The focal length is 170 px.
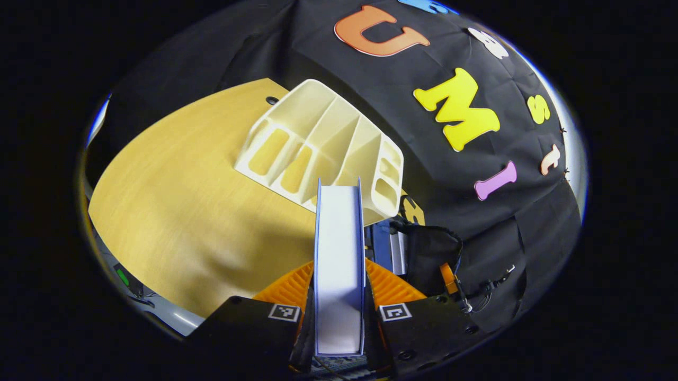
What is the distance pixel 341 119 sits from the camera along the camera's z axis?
0.38 m

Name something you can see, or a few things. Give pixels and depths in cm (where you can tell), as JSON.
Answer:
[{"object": "book", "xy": [339, 238], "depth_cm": 11.3}, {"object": "green light", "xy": [123, 276]}, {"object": "cream bookshelf", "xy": [318, 143], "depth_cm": 44.7}, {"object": "wooden table", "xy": [175, 211]}, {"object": "schoolbag", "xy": [431, 254]}]

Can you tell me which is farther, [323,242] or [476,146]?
[476,146]

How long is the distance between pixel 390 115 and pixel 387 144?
0.719ft

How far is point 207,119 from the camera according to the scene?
27.0 cm

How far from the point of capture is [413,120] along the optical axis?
52.4 centimetres

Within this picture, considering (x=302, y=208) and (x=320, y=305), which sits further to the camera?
(x=302, y=208)

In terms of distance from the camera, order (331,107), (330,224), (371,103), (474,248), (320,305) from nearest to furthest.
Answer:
(320,305) → (330,224) → (331,107) → (371,103) → (474,248)

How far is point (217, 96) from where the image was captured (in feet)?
1.00

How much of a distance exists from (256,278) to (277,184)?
0.709 ft

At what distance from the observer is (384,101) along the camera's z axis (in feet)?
1.62

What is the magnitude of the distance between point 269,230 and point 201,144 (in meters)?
0.26

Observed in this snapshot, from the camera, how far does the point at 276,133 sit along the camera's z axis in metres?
0.38

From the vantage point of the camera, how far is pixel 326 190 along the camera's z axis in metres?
0.14

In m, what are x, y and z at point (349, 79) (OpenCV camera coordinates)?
(0.038, -0.446, 0.448)

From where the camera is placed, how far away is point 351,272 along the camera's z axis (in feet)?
0.33

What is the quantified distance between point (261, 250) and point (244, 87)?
0.56 meters

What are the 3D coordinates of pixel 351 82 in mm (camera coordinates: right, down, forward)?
(44, -433, 459)
